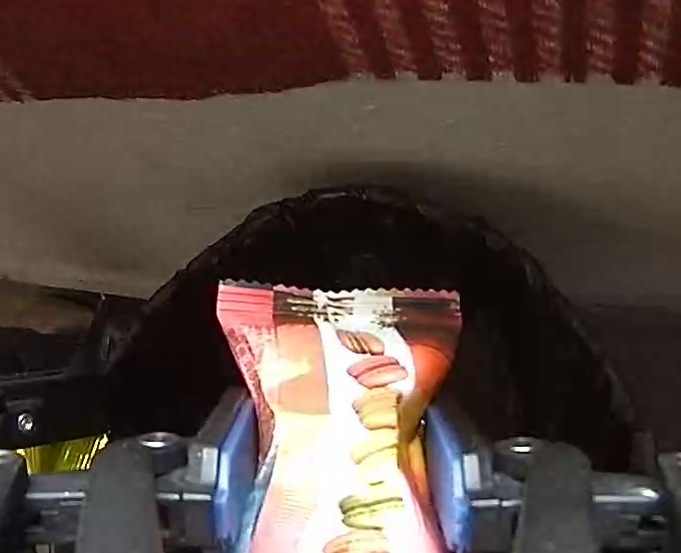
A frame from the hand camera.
Measured from the camera, the pink macaron wrapper near (348, 392) is 12.3 centimetres away.
From the lens, the point at (523, 60) is about 18.2 centimetres away.
Measured from the camera, the point at (493, 514) is 9.3 centimetres away.
The point at (362, 521) is at a depth of 10.9 centimetres.
The Euclidean distance from the pink macaron wrapper near (348, 392) to the point at (523, 60) measures 10.6 centimetres.
The distance from the point at (490, 235) to the point at (561, 514) is 24.7 centimetres.
